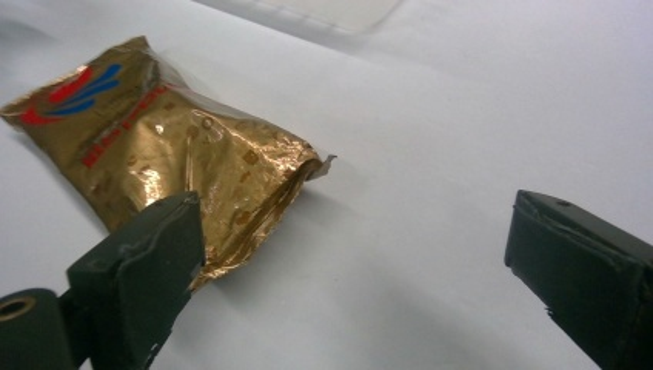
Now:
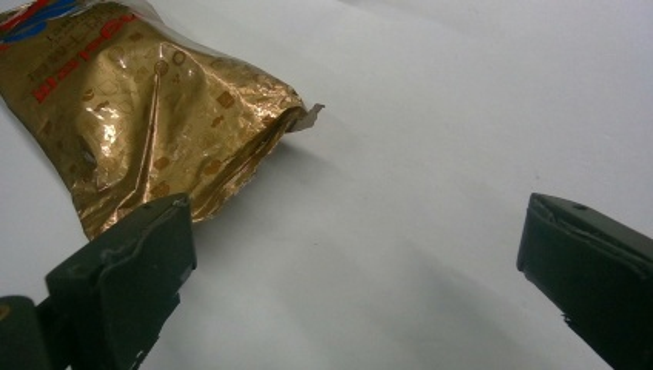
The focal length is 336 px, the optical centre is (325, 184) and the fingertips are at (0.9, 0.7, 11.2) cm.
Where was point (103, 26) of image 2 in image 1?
[140, 99]
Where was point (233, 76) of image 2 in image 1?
[255, 135]
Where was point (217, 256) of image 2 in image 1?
[250, 297]
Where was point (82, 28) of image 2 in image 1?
[126, 105]
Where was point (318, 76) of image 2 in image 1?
[327, 124]
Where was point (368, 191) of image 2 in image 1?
[380, 229]
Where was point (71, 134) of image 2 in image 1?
[118, 196]
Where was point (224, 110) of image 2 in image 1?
[249, 166]
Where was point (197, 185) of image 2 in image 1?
[231, 235]
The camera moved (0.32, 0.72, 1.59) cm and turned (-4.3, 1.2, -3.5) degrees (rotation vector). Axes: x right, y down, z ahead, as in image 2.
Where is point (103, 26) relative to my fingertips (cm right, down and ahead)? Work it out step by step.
Match in image 1: (140, 99)
Lens distortion: small
Without the rotation = (140, 99) rotated by (4.3, -1.2, 3.5) degrees = (133, 59)
Shift in y = 59 − 26 = 33 px
Pixels from centre = 59 − 184 = -125 px
Depth = (focal length × move down − pixels from centre × move ahead) ÷ shift = (336 × 0.72 − (-125) × 1.59) ÷ 33 = (241.92 − (-198.75)) ÷ 33 = 440.67 ÷ 33 = 13.4 cm
Right of the camera ≈ -9.0 cm
Down from the camera ≈ -6.4 cm
From the fingertips = (right, down, depth) − fingertips = (-9.0, -6.4, 13.4) − (0.9, 0.7, 11.2) = (-9.9, -7.1, 2.2) cm
Between the fingers? no
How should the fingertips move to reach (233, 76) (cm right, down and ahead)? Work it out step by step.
Match in image 1: (255, 135)
Lens distortion: small
Without the rotation = (255, 135) rotated by (4.3, -1.2, 3.5) degrees = (251, 104)
Shift in y = 104 − 76 = 28 px
Pixels from centre = 104 − 184 = -80 px
Depth = (focal length × move down − pixels from centre × move ahead) ÷ shift = (336 × 0.72 − (-80) × 1.59) ÷ 28 = (241.92 − (-127.2)) ÷ 28 = 369.12 ÷ 28 = 13.2 cm
Right of the camera = (x − centre x) × depth ÷ focal length = (233 − 325) × 13.2 ÷ 336 = -3.6 cm
Down from the camera = (y − centre y) × depth ÷ focal length = (76 − 184) × 13.2 ÷ 336 = -4.2 cm
From the fingertips = (right, down, depth) − fingertips = (-3.6, -4.2, 13.2) − (0.9, 0.7, 11.2) = (-4.5, -4.9, 2.0) cm
Between the fingers? no
